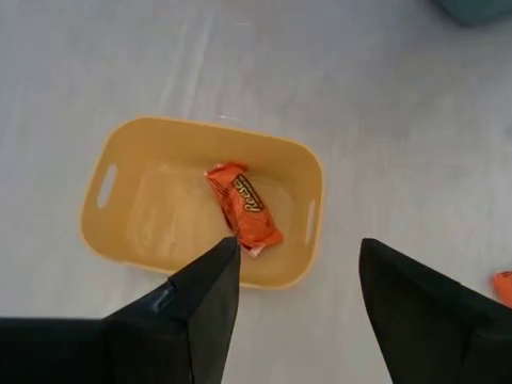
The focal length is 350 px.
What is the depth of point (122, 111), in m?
0.317
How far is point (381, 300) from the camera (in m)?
0.087
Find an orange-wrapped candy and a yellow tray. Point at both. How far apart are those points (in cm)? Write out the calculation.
Orange-wrapped candy: at (244, 208), depth ≈ 26.2 cm
Yellow tray: at (154, 223), depth ≈ 27.6 cm
Gap in the image plane ≈ 7.4 cm
Depth gap = 27.6 - 26.2 = 1.4 cm
Distance = √(gap in the image plane² + depth gap²) = √(7.4² + 1.4²) = 7.5 cm
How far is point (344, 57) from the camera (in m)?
0.350
